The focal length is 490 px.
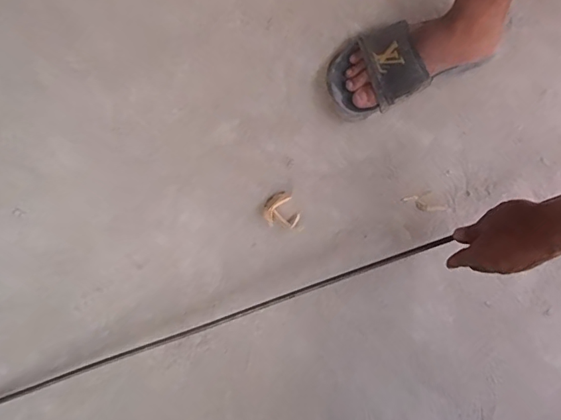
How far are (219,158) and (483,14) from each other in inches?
15.73

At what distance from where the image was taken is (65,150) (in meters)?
0.691

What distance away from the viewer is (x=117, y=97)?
71.3cm

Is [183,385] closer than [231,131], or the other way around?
[183,385]

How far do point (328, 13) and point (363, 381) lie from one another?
21.56 inches

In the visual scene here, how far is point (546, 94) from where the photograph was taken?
739 mm

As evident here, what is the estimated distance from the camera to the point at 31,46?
68.3 centimetres

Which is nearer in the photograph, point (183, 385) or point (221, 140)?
point (183, 385)

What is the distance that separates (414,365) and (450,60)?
1.390ft

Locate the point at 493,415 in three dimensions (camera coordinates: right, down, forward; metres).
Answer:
(0.284, 0.275, 0.648)

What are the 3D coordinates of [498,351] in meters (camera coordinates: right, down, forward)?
(0.299, 0.194, 0.664)

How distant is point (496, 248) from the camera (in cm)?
49.0

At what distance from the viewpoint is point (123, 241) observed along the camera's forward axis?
2.263 ft

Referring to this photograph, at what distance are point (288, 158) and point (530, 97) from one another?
381mm

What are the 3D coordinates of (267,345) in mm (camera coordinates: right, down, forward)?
(-18, 185, 662)

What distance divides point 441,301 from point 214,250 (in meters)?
0.328

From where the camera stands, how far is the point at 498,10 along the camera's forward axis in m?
0.623

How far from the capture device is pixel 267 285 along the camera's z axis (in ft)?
2.197

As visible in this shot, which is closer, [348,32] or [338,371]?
[338,371]

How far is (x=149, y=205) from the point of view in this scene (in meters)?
0.702

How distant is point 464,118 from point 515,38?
0.153 m
